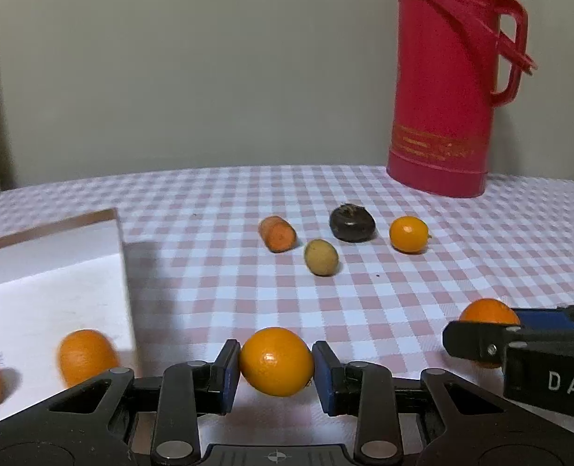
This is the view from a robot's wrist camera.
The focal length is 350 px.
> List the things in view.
Several small round fruits in orange, yellow-green and dark colours, a white open container, a black wire-like rack or basket, a red vessel with a handle and black gripper fingers are on or above a striped surface.
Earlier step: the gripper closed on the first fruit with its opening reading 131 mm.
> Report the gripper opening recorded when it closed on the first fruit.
131 mm
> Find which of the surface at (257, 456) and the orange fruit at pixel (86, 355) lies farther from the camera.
The orange fruit at pixel (86, 355)
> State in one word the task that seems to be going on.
Sorting
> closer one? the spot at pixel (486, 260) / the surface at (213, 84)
The spot at pixel (486, 260)
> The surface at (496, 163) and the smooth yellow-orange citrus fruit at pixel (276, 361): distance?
Around 60.9 centimetres
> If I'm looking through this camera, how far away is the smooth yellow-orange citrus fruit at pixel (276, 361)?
Around 13.2 centimetres
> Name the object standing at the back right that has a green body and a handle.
The object with a handle there is red, not green.
